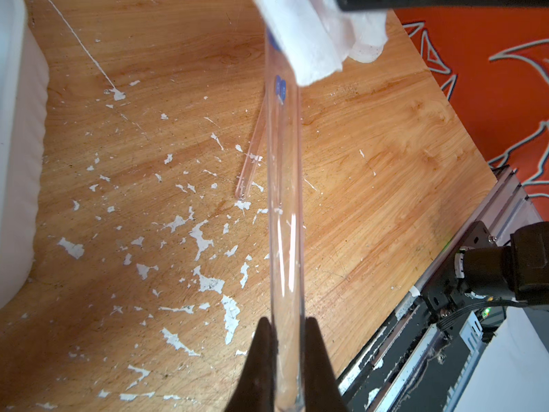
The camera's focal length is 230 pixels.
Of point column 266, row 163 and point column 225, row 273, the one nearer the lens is point column 225, row 273.
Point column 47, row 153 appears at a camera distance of 21.0 centimetres.
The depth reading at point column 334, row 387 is 6.4 centimetres.
